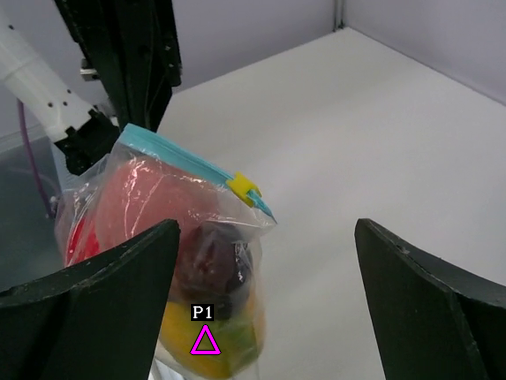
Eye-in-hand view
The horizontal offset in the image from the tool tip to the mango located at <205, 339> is three centimetres to the left.
